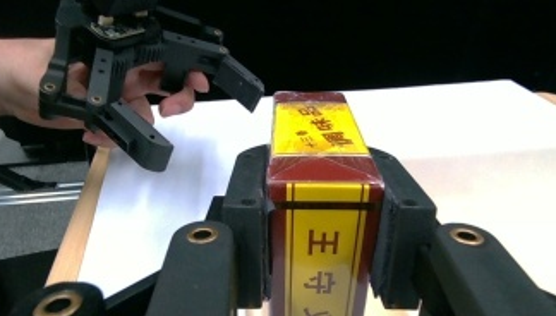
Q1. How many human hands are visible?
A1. One hand

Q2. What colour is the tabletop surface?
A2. The tabletop surface is white.

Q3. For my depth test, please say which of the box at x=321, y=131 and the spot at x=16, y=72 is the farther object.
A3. The spot at x=16, y=72.

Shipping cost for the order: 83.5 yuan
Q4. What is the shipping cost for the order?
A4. 83.5 yuan

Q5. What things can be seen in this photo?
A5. A box, black grippers, a hand, a white tabletop

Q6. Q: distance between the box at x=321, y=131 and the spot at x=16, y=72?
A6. About 24.7 cm.

